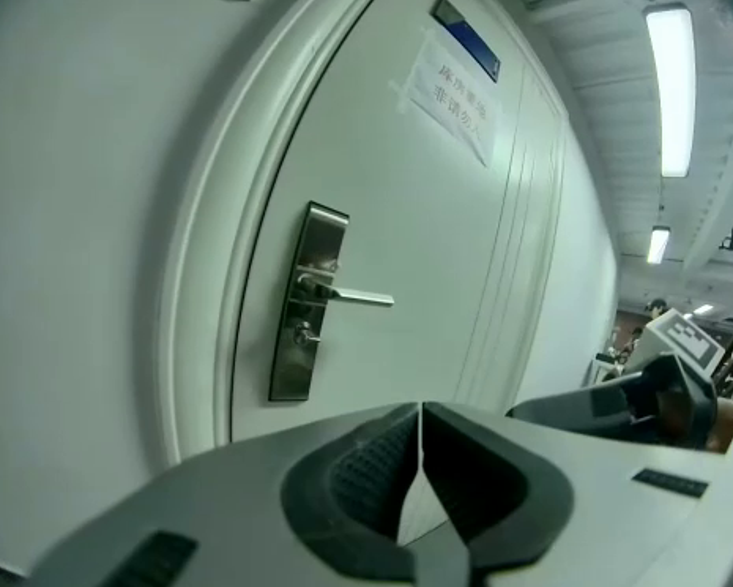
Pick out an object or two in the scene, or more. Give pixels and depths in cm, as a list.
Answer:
- paper notice [448, 93]: 42.8 cm
- lock plate [306, 305]: 37.6 cm

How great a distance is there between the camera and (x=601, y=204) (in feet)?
4.278

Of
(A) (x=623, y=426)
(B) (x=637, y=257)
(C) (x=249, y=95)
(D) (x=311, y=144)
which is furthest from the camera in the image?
(B) (x=637, y=257)

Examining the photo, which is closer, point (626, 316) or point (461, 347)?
point (461, 347)

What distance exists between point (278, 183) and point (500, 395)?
0.951 metres

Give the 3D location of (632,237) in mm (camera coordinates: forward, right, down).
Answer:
(1885, 3446, -754)

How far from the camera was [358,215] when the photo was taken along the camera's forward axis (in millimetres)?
400

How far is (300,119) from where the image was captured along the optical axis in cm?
32.2

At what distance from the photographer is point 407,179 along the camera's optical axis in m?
0.430

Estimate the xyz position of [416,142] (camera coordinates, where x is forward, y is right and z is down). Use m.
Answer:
(0.422, 0.091, -0.304)

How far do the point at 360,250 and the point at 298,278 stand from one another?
117mm

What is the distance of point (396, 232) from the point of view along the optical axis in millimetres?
442

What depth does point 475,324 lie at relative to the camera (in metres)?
0.614

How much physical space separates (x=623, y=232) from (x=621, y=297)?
1.556 m

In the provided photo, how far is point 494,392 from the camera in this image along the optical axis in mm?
746

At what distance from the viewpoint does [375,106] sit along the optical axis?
368 mm

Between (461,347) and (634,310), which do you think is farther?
(634,310)

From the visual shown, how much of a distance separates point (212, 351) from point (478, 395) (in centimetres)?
74.1
